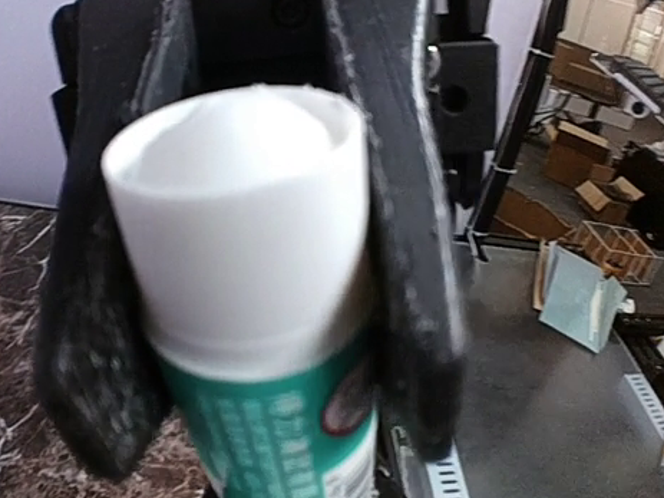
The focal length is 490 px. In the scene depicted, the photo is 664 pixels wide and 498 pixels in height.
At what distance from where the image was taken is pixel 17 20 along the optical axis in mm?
575

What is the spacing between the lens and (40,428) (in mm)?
396

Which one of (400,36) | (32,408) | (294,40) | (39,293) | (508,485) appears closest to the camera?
(400,36)

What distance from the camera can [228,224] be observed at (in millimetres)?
35

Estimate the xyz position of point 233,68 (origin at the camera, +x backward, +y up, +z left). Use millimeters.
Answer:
(-93, 36, 20)

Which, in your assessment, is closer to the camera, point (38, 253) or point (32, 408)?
point (32, 408)

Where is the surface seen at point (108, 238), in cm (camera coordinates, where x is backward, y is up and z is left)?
(-4.7, 0.1, 2.3)

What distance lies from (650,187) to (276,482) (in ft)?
12.400

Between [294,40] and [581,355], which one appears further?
[581,355]

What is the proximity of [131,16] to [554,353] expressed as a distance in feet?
2.350

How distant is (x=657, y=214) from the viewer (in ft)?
9.504

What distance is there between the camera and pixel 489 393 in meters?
0.572

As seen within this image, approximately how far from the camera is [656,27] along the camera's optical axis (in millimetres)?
3683

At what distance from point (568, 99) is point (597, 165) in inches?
120.41

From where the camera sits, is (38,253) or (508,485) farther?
(38,253)

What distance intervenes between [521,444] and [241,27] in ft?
1.827

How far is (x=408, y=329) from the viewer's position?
0.134 ft

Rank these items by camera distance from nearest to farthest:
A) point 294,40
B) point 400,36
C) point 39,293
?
1. point 400,36
2. point 294,40
3. point 39,293

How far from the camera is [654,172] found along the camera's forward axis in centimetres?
300.8

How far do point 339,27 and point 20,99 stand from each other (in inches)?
31.16

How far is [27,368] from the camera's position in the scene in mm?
446

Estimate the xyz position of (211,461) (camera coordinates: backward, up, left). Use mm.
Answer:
(-52, -25, 13)

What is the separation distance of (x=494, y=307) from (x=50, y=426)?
0.610 meters
